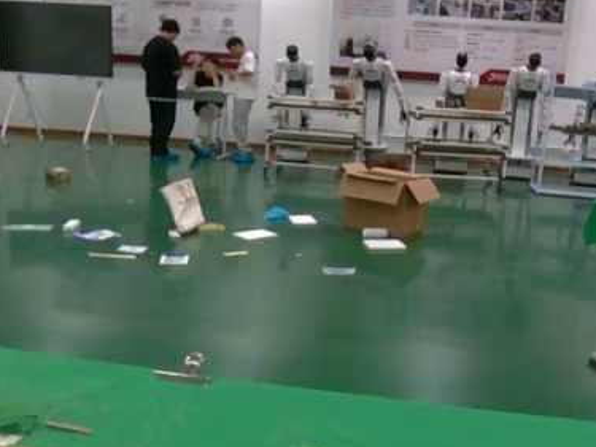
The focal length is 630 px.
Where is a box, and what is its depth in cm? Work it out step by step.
Position in the image: (390, 199)
Endpoints: (339, 192), (426, 209)
Size in pixels = √((426 − 339)² + (209 − 192)²) = 89 px
Physical size ≈ 64.0 cm
Distance from the camera = focal length × physical size ÷ size in pixels = 630 × 64.0 ÷ 89 = 453.0 cm
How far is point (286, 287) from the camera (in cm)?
341.1
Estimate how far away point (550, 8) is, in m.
6.32
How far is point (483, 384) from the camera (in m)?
2.54
